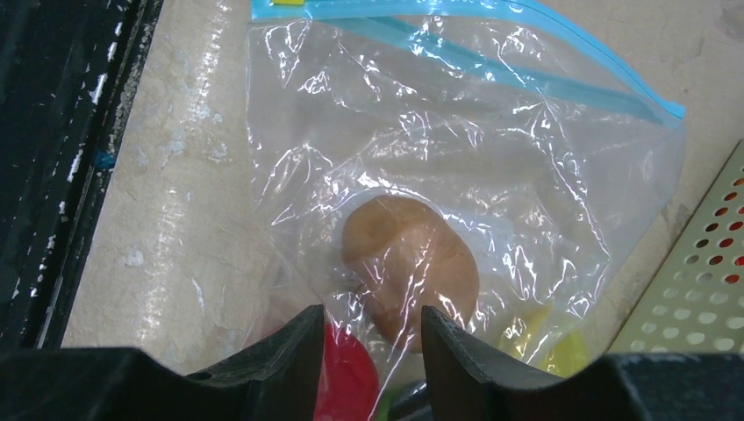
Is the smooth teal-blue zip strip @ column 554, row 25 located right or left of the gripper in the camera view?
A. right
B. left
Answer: A. right
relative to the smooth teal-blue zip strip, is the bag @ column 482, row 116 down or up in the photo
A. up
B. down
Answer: B. down
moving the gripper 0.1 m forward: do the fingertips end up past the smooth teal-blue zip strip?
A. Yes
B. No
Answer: B. No
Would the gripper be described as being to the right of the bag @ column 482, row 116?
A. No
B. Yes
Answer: A. No
